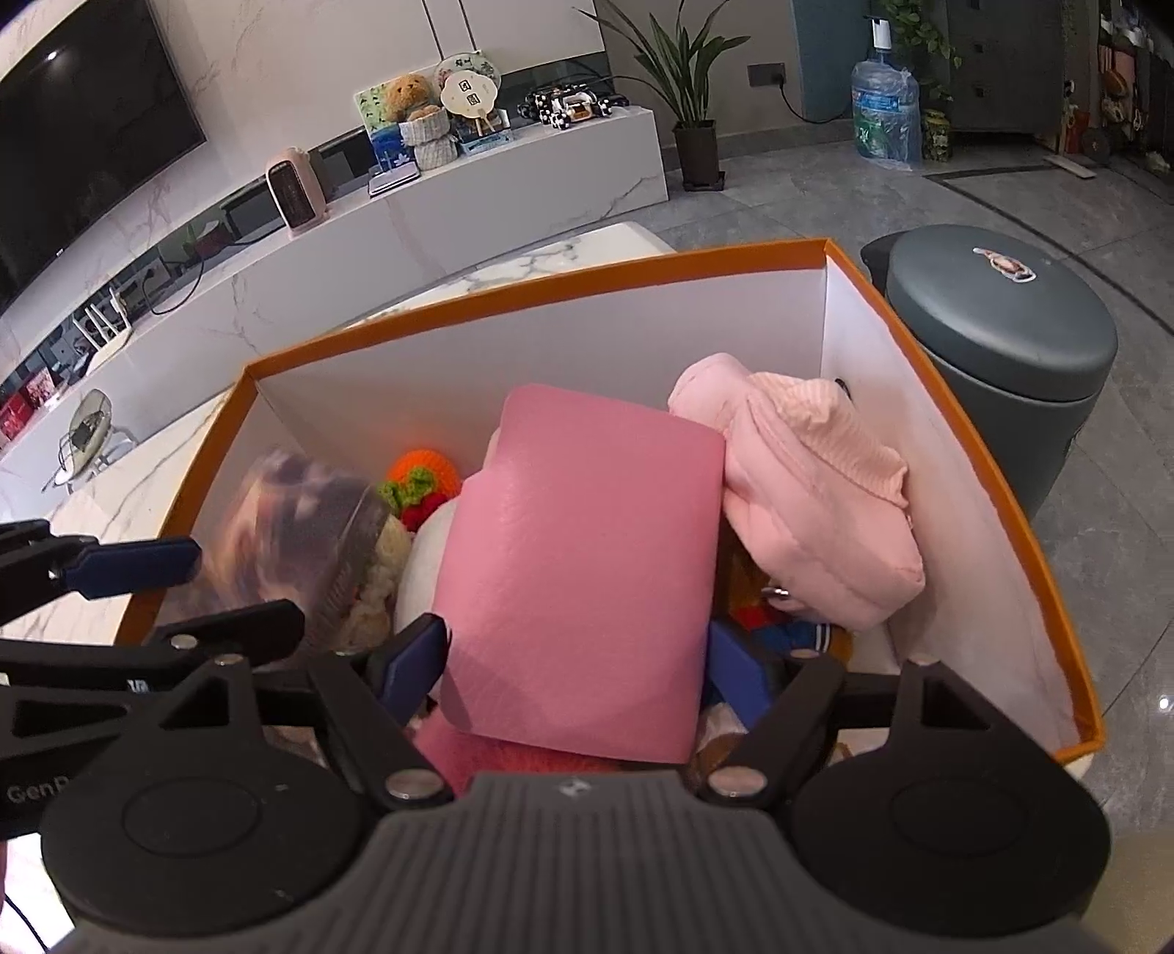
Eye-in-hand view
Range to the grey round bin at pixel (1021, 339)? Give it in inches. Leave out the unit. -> 12.2
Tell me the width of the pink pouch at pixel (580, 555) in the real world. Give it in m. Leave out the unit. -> 0.068
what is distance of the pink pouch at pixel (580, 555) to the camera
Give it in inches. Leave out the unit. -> 5.2
